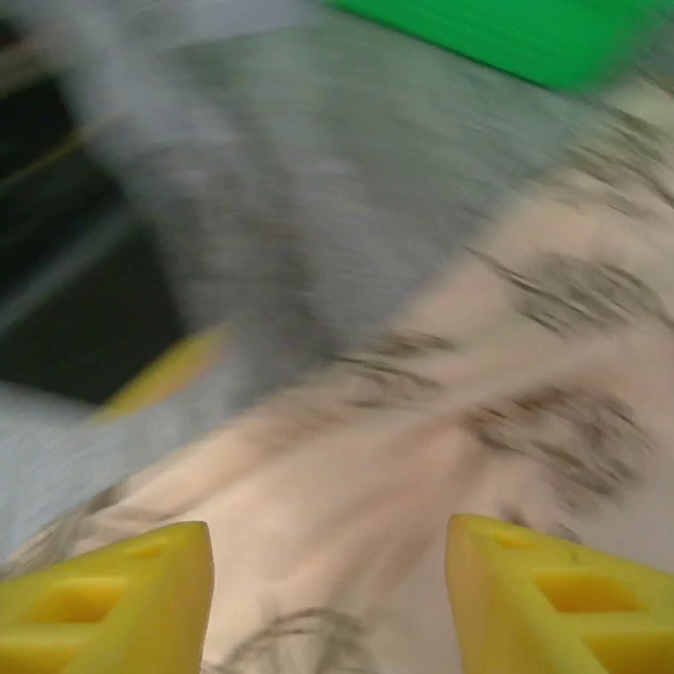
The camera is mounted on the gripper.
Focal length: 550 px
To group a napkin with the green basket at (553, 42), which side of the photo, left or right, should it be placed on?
Right
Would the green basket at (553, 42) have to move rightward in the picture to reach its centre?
No
